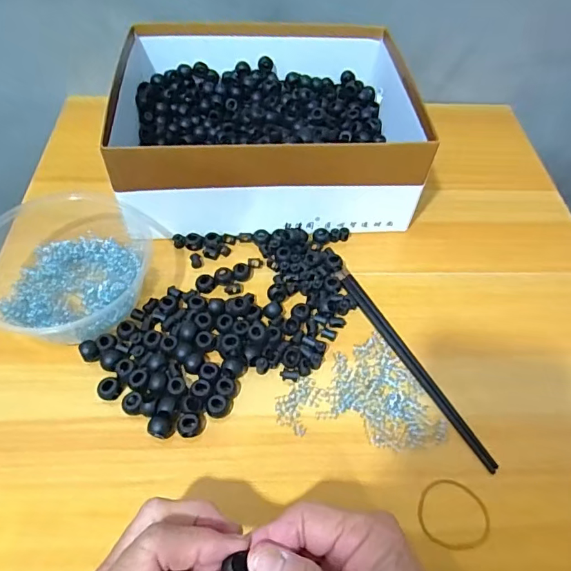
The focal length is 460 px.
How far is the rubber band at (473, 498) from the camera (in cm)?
32.3
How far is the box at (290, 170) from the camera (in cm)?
48.7
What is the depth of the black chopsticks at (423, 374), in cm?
38.8
